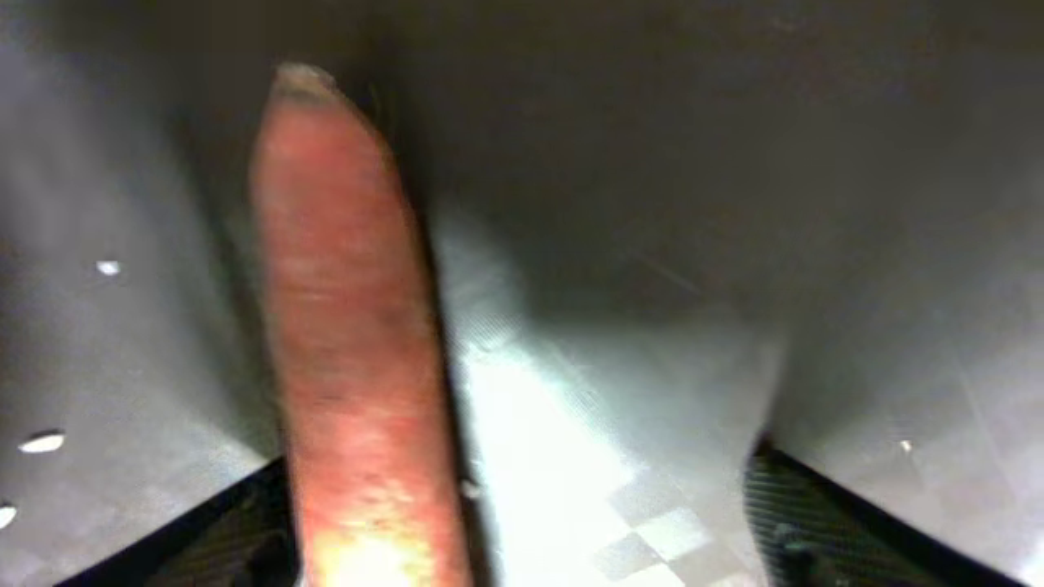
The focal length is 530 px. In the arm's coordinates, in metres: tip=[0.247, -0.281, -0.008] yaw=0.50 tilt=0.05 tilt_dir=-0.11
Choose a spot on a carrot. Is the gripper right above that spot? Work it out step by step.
Carrot: pixel (353, 336)
Going straight down, the gripper lands at: (519, 481)
Offset right in the picture ≈ -0.020 m
Offset up in the picture ≈ 0.041 m
Picture right, in the arm's axes = (cos(yaw), sin(yaw)) = (cos(0.50), sin(0.50)) = (0.878, 0.479)
Picture up, in the arm's axes = (-sin(yaw), cos(yaw)) = (-0.479, 0.878)
Move = offset right · picture right + offset up · picture up = -0.020 · (0.878, 0.479) + 0.041 · (-0.479, 0.878) = (-0.037, 0.026) m
New position = tip + move = (0.247, -0.281) + (-0.037, 0.026) = (0.210, -0.255) m
Distance to move = √((-0.037)² + 0.026²) = 0.045 m
Lined up (within 0.02 m)? 0.045 ≥ 0.02, so no
